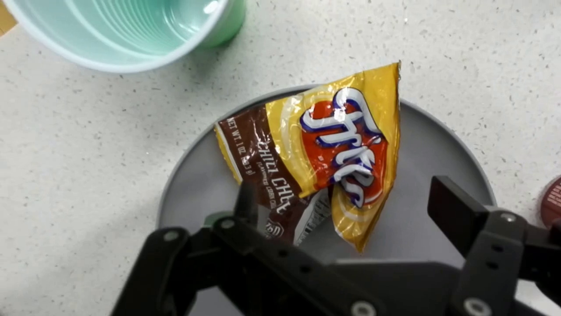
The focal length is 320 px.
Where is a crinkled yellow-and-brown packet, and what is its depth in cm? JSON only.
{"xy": [307, 143], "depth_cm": 21.6}
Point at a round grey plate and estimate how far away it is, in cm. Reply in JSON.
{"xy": [408, 238], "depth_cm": 25.5}
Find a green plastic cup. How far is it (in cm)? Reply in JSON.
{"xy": [121, 36], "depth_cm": 16.1}
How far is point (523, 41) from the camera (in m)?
0.220
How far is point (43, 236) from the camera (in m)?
0.275
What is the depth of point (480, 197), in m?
0.236
